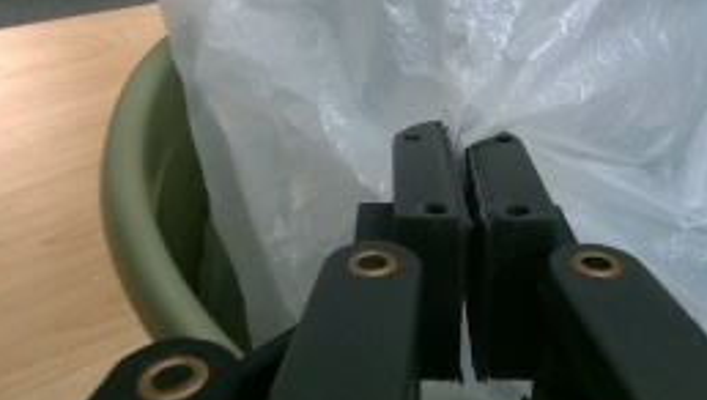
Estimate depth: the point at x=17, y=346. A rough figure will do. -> 32 centimeters.
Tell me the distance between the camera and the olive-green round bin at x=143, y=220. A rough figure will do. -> 14 centimeters.
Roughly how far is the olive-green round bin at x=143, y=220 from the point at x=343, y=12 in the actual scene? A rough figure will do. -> 7 centimeters.
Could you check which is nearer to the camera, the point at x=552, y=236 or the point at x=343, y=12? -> The point at x=552, y=236.
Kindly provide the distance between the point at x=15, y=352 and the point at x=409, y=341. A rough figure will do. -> 31 centimeters.
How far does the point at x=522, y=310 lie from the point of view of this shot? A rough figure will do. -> 9 centimeters.
